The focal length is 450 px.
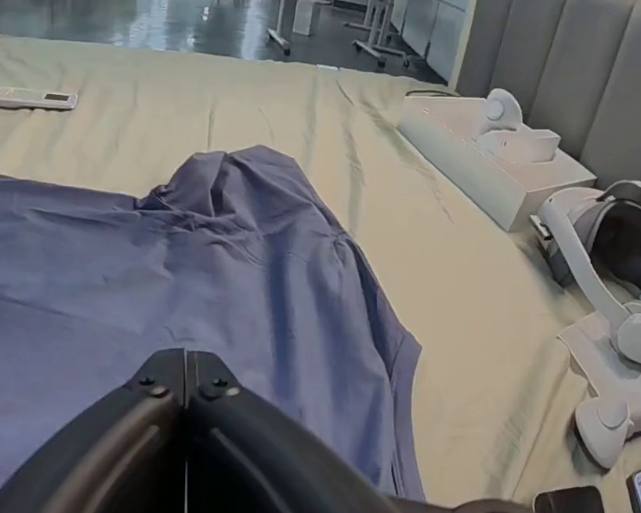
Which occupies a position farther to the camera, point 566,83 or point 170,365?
point 566,83

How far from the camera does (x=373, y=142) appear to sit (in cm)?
68.9

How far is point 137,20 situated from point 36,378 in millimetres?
3790

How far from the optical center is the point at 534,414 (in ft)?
1.15

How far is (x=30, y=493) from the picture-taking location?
0.05 m

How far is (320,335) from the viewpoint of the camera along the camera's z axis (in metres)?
0.36

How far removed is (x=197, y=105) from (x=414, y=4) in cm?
388.8

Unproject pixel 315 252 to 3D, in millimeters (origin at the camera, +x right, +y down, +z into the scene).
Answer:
(-4, -4, 417)

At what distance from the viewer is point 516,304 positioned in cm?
46.7

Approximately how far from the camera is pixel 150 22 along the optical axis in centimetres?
312.7

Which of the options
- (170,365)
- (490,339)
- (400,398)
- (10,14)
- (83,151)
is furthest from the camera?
(10,14)

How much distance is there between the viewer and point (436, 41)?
3.32 meters

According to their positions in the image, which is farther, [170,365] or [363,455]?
[363,455]

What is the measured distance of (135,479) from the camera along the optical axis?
2.76 inches

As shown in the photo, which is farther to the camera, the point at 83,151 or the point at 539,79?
the point at 539,79

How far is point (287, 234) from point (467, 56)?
851 mm

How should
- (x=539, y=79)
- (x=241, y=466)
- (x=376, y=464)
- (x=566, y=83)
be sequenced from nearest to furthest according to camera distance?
(x=241, y=466)
(x=376, y=464)
(x=566, y=83)
(x=539, y=79)

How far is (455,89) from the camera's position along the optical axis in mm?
1089

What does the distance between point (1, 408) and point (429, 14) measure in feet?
13.20

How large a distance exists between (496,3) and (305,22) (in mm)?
3085

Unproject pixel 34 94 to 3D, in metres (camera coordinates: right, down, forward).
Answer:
(-0.429, -0.241, 0.545)

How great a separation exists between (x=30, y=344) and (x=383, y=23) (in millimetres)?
3926

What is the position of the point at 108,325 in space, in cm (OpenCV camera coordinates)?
(-15.5, 5.7, 30.9)
